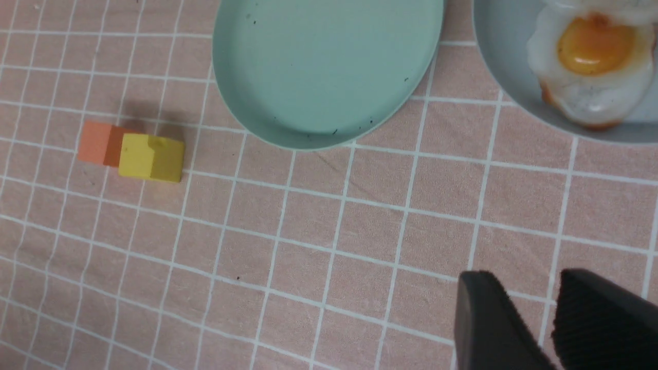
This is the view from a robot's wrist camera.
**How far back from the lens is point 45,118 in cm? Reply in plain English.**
The estimated depth of point 45,118 from the camera is 48.0 cm.

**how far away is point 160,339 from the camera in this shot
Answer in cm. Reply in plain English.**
From where the picture was taken, point 160,339 is about 39.1 cm away.

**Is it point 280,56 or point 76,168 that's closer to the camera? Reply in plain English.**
Comparing point 280,56 and point 76,168, the smaller distance from the camera belongs to point 280,56.

